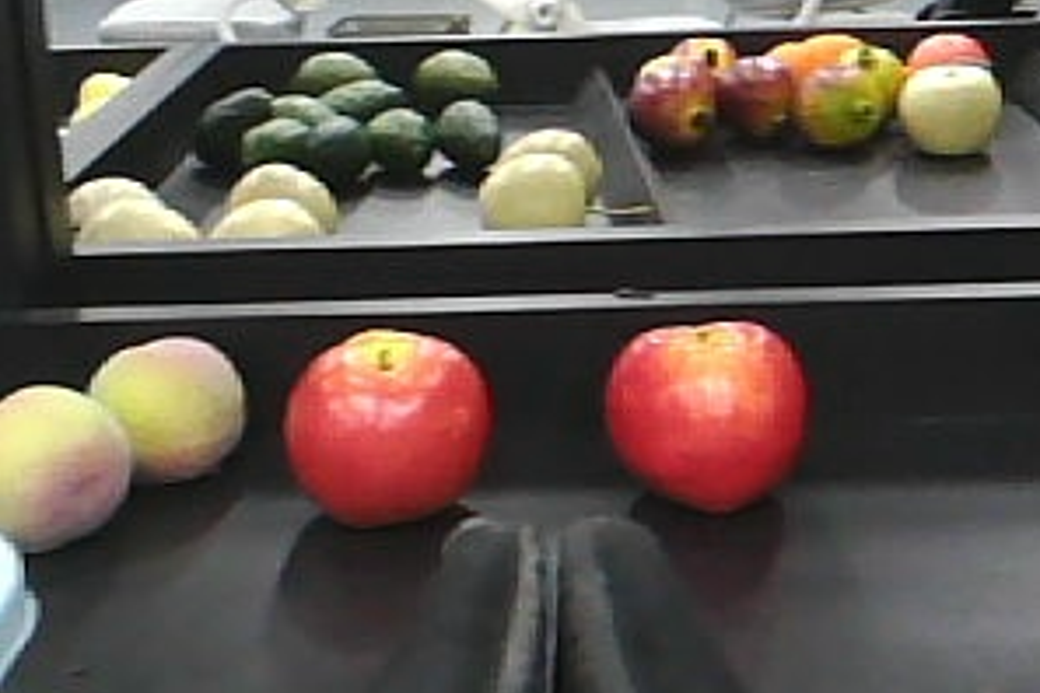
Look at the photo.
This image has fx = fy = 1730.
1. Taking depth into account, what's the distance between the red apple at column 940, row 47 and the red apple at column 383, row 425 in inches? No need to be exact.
38 inches
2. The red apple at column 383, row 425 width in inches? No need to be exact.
4 inches
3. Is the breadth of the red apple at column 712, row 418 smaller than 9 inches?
yes
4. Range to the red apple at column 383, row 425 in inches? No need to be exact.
31 inches
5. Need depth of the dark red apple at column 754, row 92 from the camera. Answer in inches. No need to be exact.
60 inches
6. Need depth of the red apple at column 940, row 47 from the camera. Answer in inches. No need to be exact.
63 inches
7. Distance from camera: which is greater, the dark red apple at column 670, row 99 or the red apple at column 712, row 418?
the dark red apple
